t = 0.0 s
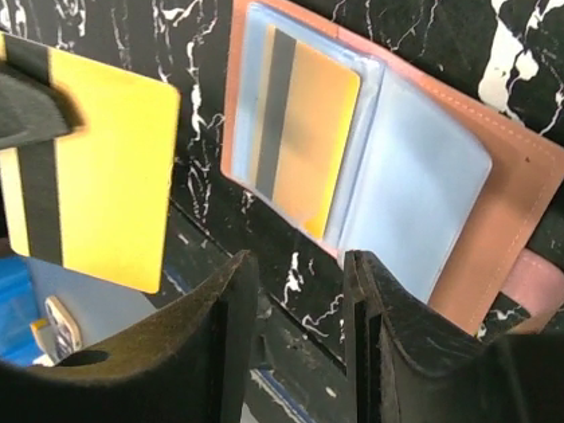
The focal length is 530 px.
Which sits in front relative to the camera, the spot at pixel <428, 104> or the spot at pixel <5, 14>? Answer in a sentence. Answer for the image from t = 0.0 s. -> It looks like the spot at pixel <428, 104> is nearer.
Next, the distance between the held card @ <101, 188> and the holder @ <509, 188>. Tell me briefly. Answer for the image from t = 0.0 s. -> Approximately 13.1cm.
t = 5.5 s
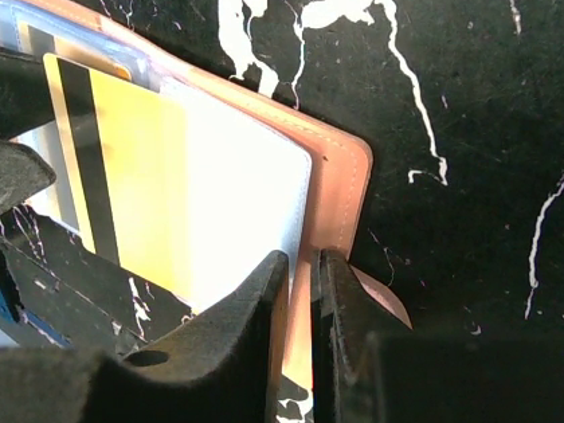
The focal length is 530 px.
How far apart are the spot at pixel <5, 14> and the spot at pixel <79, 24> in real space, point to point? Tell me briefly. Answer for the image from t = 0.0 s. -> Around 15.5cm.
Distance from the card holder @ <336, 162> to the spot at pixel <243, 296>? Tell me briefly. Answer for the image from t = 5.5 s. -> Estimated: 4.5cm.
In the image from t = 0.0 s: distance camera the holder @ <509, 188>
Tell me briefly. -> About 17.1cm from the camera.
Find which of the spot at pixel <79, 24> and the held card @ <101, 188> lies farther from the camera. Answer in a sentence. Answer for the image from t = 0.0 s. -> That would be the spot at pixel <79, 24>.
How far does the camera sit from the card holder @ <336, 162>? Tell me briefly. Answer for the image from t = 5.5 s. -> About 13.4cm from the camera.
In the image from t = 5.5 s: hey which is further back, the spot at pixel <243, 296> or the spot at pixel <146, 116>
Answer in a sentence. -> It's the spot at pixel <146, 116>.
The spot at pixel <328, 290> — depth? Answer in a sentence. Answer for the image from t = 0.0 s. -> I'd estimate 27.5cm.
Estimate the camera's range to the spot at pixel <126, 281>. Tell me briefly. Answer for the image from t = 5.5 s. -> Roughly 25.5cm from the viewpoint.
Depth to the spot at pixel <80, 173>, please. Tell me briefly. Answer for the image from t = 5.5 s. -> 20.2cm or so.
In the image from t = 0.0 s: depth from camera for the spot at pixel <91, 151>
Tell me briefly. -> 15.9cm, roughly.
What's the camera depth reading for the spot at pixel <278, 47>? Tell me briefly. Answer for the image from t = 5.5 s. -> 13.2cm.
